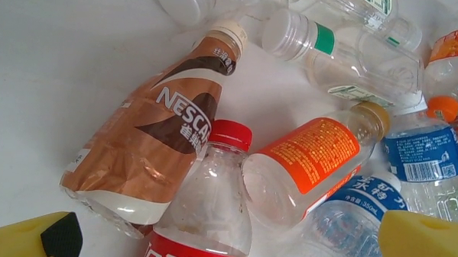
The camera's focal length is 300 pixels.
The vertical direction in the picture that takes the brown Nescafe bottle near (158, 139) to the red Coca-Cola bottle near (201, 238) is down.
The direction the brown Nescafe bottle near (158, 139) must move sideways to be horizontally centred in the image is right.
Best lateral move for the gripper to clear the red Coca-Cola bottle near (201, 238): right.
